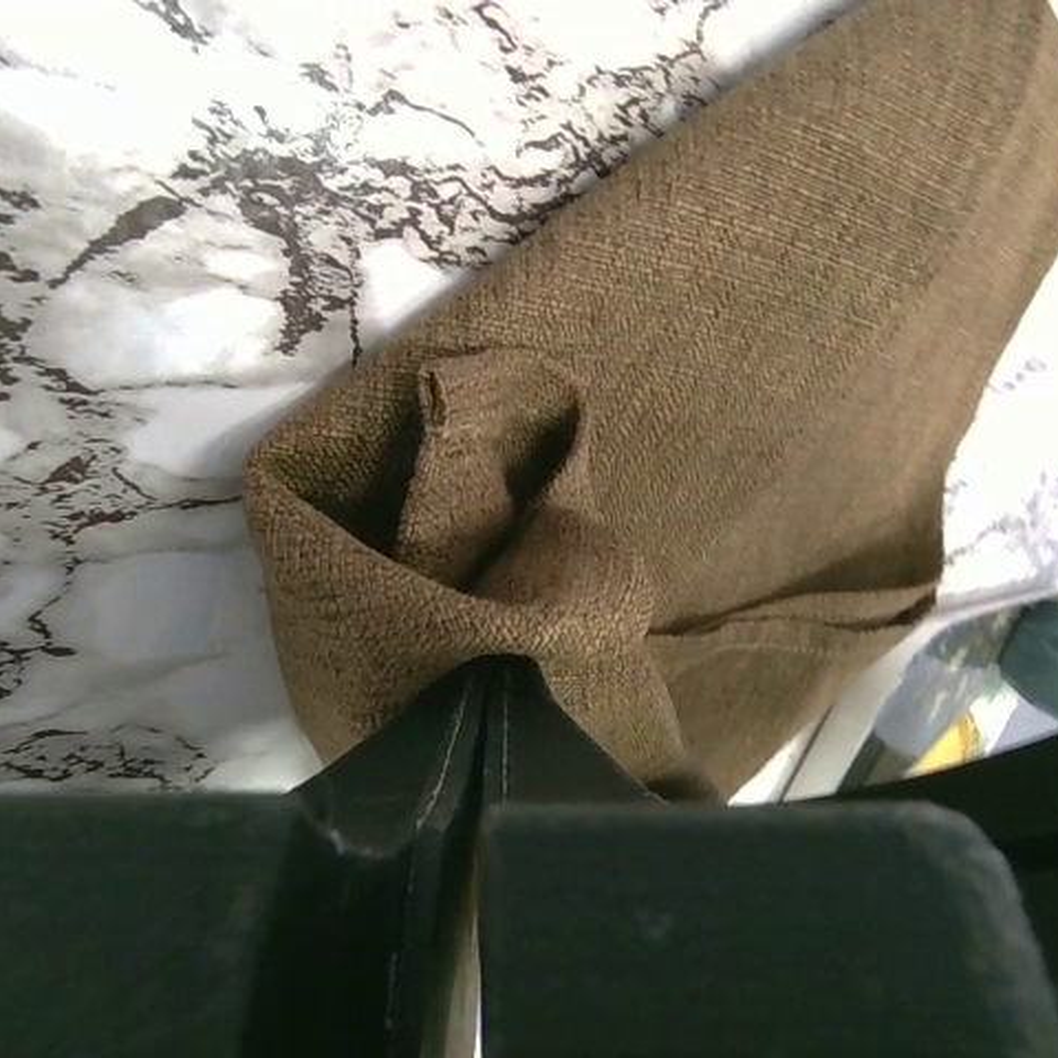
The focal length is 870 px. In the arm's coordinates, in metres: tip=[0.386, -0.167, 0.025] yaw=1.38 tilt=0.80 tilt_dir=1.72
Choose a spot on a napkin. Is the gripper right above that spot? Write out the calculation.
Napkin: pixel (768, 375)
Where the gripper would land: (455, 620)
Offset right in the picture ≈ 0.070 m
Offset up in the picture ≈ 0.029 m
Picture right, in the arm's axes = (cos(yaw), sin(yaw)) = (cos(1.38), sin(1.38)) = (0.190, 0.982)
Picture up, in the arm's axes = (-sin(yaw), cos(yaw)) = (-0.982, 0.190)
Move = offset right · picture right + offset up · picture up = 0.070 · (0.190, 0.982) + 0.029 · (-0.982, 0.190) = (-0.015, 0.074) m
Goal = tip + move = (0.386, -0.167) + (-0.015, 0.074) = (0.371, -0.093) m
Distance to move = √((-0.015)² + 0.074²) = 0.076 m
Lined up (within 0.02 m)? 0.076 ≥ 0.02, so no
